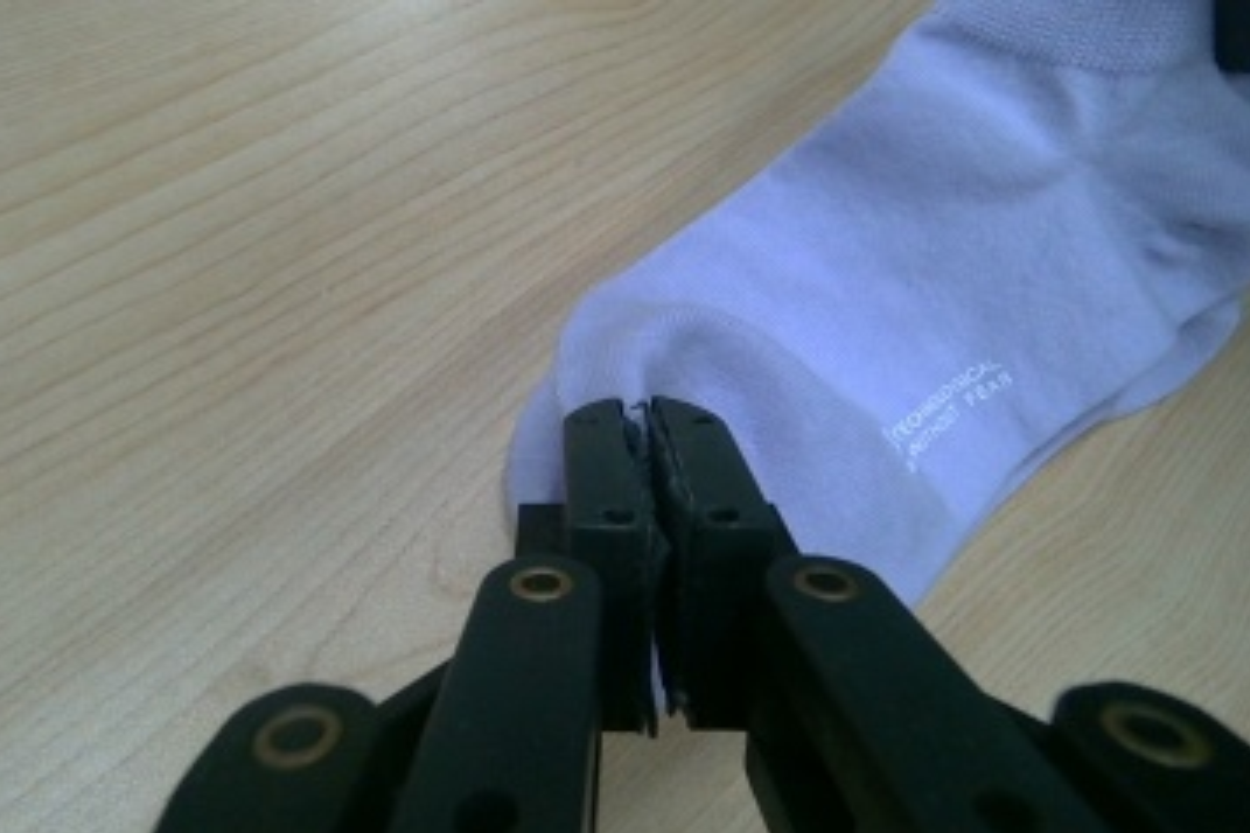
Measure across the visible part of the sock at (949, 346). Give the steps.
Real size ≈ 9.0 cm
Edge pixels: (788, 151), (1044, 461)
Size in pixels = √((1044 − 788)² + (461 − 151)²) = 402 px
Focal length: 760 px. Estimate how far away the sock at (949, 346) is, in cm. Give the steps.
Depth = focal length × real size / size in pixels = 760 × 9.0 / 402 = 17.0 cm
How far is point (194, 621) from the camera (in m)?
0.14
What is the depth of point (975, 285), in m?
0.16
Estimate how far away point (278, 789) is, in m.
0.05
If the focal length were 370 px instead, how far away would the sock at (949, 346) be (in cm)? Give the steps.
Depth = focal length × real size / size in pixels = 370 × 9.0 / 402 = 8.3 cm
